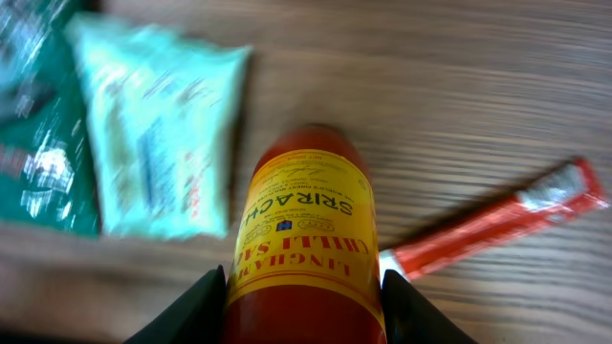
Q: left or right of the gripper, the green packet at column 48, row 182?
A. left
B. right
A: A.
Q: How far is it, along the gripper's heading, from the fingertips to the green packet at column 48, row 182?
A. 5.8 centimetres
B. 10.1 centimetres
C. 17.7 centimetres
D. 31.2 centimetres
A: B.
